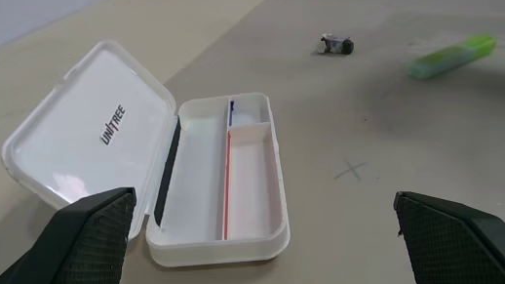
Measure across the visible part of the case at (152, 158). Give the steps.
Actual size ≈ 15.5 cm
Edges: (30, 115), (286, 205)
Size in the image = √((286 - 30)² + (205 - 115)²) = 271 px
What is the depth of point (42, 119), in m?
0.21
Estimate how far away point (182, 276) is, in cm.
23.0
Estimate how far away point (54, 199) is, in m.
0.20
